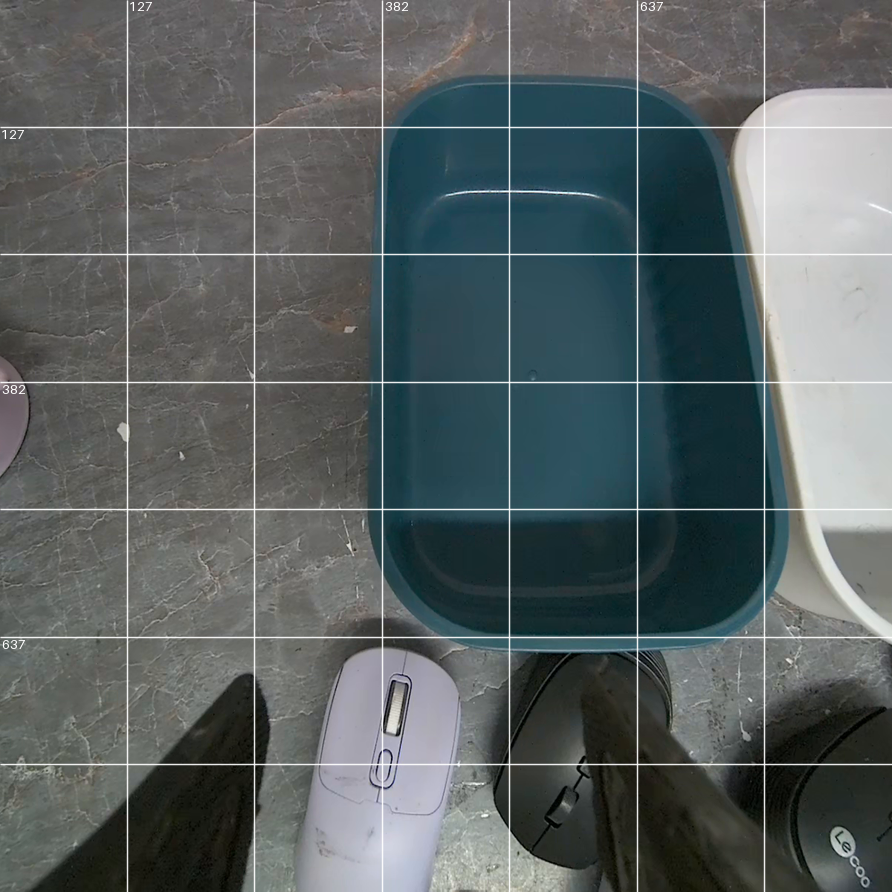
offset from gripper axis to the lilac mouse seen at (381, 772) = Left 18 mm, then down 116 mm
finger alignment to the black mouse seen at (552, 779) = Right 52 mm, then down 128 mm
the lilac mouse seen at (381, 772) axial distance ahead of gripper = 57 mm
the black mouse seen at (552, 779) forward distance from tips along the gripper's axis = 61 mm
